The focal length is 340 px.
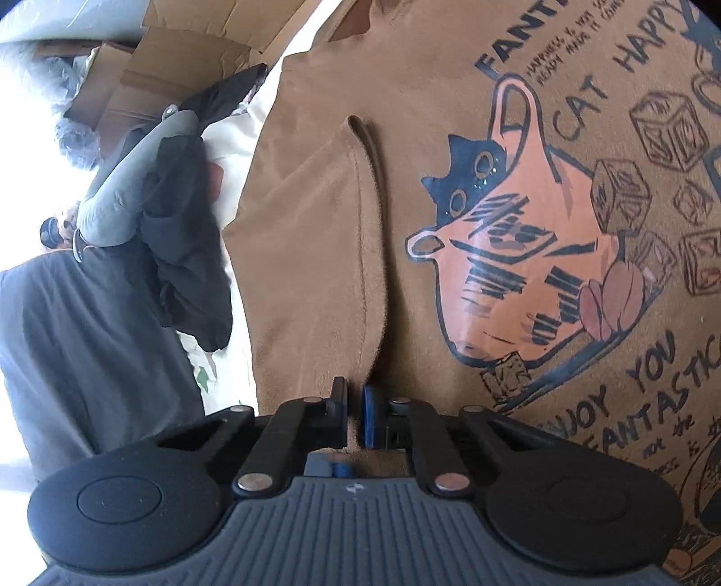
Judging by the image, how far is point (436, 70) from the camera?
0.137 metres

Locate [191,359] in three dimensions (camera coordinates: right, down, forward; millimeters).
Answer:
(-272, 87, 500)

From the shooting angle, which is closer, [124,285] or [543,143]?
[543,143]

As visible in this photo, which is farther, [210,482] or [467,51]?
[467,51]

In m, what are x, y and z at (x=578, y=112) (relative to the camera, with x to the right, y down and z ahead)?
(0.082, -0.072, 0.089)

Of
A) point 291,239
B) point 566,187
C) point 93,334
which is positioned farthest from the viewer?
point 93,334

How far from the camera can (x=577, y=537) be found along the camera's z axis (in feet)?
0.116

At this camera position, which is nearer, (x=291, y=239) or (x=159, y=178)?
(x=291, y=239)

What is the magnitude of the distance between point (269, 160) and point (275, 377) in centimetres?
19.0

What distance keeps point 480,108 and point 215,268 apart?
0.302 m

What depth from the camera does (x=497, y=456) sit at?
63mm

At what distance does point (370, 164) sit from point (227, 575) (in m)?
0.183

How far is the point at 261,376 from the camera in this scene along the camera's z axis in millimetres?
210

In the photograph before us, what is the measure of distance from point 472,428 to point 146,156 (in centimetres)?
47.5

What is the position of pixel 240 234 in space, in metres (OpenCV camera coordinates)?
(-0.106, -0.065, 0.289)

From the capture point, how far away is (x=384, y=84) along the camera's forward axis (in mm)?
167

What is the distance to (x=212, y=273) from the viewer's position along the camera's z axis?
1.104 feet

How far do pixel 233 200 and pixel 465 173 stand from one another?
0.875ft

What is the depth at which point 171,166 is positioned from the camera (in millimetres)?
312

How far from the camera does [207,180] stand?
13.10 inches

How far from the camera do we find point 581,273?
96mm

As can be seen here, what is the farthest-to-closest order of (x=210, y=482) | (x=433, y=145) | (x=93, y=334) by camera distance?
(x=93, y=334)
(x=433, y=145)
(x=210, y=482)

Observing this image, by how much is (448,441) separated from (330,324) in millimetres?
120
